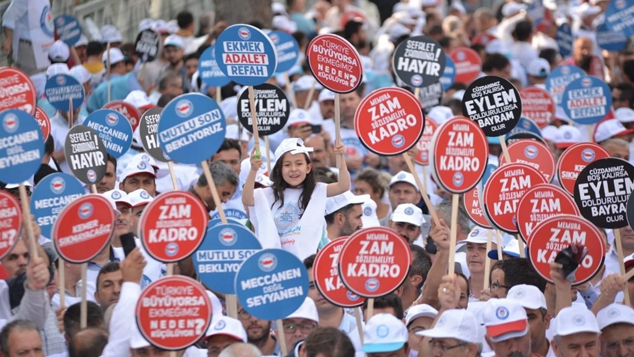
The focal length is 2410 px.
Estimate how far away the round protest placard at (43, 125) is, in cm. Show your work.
Opposite edges: (36, 107), (48, 136)
Physical span ≈ 24.0 cm
Span in pixels = √((48 - 36)² + (136 - 107)²) = 31 px
Distance = focal length × physical span / span in pixels = 2410 × 24.0 / 31 = 1865.8 cm
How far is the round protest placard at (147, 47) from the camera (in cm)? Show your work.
Opposite edges: (147, 28), (147, 62)
Physical span ≈ 36.7 cm
Span in pixels = 62 - 28 = 34 px
Distance = focal length × physical span / span in pixels = 2410 × 36.7 / 34 = 2601.4 cm
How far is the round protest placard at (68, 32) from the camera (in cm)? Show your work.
Opposite edges: (70, 14), (70, 46)
Physical span ≈ 34.9 cm
Span in pixels = 46 - 14 = 32 px
Distance = focal length × physical span / span in pixels = 2410 × 34.9 / 32 = 2628.4 cm
